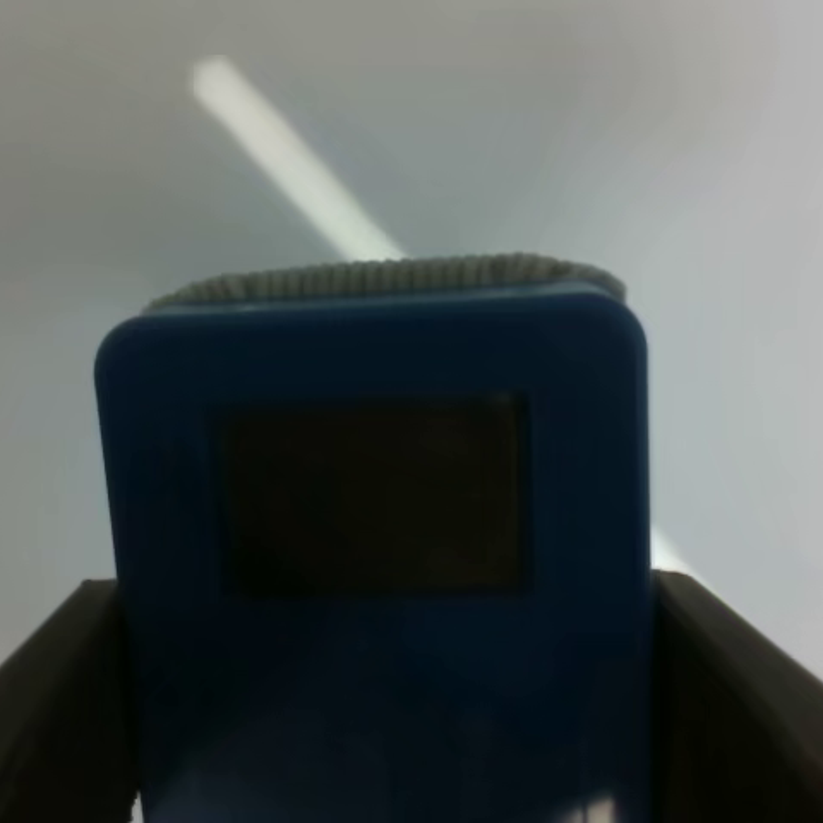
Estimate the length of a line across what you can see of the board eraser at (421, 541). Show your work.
Physical size ~ 5.2 cm
Opposite edges: (115, 547), (646, 537)
Size in the image = sqrt((646 - 115)**2 + (547 - 537)**2) = 531 px
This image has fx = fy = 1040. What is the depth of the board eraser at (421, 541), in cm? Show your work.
Distance from the camera = focal length * physical size / size in the image = 1040 * 5.2 / 531 = 10.2 cm
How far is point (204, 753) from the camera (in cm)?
10.6
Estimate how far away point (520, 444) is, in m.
0.099
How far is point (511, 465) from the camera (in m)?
0.099
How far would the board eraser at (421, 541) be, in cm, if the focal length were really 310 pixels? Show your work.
Distance from the camera = focal length * physical size / size in the image = 310 * 5.2 / 531 = 3.0 cm
